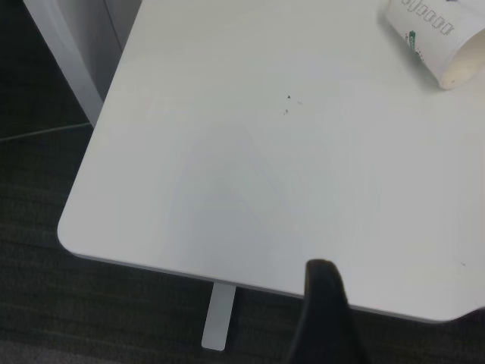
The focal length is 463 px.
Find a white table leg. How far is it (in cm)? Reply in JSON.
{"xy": [221, 314], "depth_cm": 137.3}
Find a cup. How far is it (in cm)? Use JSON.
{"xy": [440, 38], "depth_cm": 52.7}
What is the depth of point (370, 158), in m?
0.532
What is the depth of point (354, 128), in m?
0.550
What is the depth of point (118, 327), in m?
1.395
